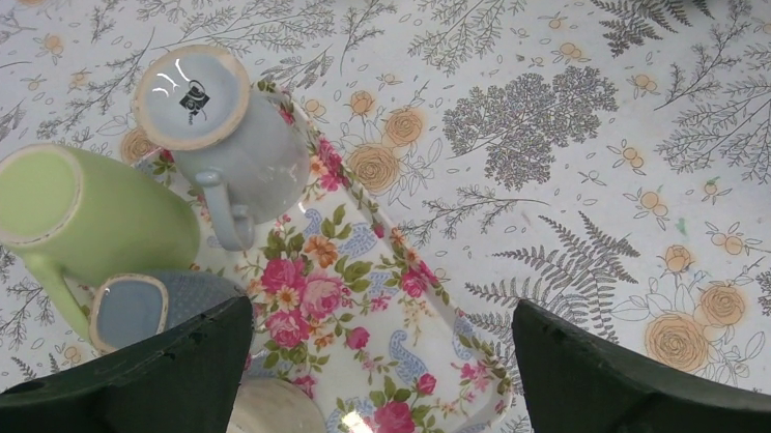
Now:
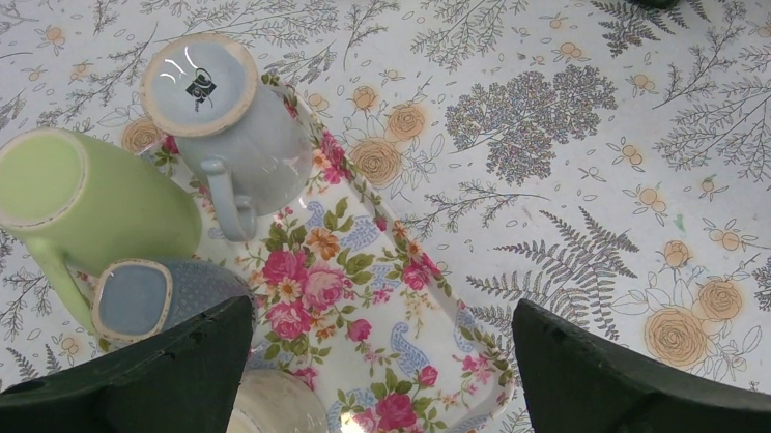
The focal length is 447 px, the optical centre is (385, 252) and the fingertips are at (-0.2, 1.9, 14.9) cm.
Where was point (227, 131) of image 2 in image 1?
[221, 143]
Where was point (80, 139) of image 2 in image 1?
[75, 154]
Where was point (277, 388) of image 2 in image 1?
[274, 399]
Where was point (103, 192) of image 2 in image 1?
[98, 207]
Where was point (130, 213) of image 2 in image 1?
[127, 224]
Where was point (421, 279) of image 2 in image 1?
[419, 286]
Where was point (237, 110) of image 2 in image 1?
[230, 123]
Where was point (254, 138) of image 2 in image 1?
[249, 148]
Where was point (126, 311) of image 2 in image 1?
[123, 325]
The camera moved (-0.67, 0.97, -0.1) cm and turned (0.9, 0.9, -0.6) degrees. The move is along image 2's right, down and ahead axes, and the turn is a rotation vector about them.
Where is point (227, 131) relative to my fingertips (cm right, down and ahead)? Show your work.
Same point in image 1: (221, 143)
Lens distortion: small
Corrected for the turn = (221, 143) rotated by (-0.9, -0.9, 0.6) degrees = (215, 148)
Disparity in y = 148 − 131 = 17 px
Pixels from centre = 148 − 252 = -104 px
Depth = (focal length × move down − pixels from centre × move ahead) ÷ disparity = (447 × 0.97 − (-104) × (-0.1)) ÷ 17 = (433.59 − 10.4) ÷ 17 = 423.19 ÷ 17 = 24.9 cm
Right of the camera = (x − centre x) × depth ÷ focal length = (227 − 385) × 24.9 ÷ 447 = -8.8 cm
Down from the camera = (y − centre y) × depth ÷ focal length = (131 − 252) × 24.9 ÷ 447 = -6.7 cm
From the fingertips = (right, down, depth) − fingertips = (-8.8, -6.7, 24.9) − (-0.2, 1.9, 14.9) = (-8.6, -8.6, 10.0) cm
If I closed now, would that point be between the fingertips? no
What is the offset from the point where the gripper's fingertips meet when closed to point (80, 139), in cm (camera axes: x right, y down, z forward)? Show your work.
Same point in image 1: (75, 154)
Lens distortion: small
Corrected for the turn = (75, 154) rotated by (-0.9, -0.9, 0.6) degrees = (67, 157)
Disparity in y = 157 − 139 = 18 px
Pixels from centre = 157 − 252 = -95 px
Depth = (focal length × move down − pixels from centre × move ahead) ÷ disparity = (447 × 0.97 − (-95) × (-0.1)) ÷ 18 = (433.59 − 9.5) ÷ 18 = 424.09 ÷ 18 = 23.6 cm
Right of the camera ≈ -16.3 cm
Down from the camera ≈ -6.1 cm
From the fingertips = (right, down, depth) − fingertips = (-16.3, -6.1, 23.6) − (-0.2, 1.9, 14.9) = (-16.1, -8.0, 8.7) cm
If I closed now, would that point be between the fingertips? no
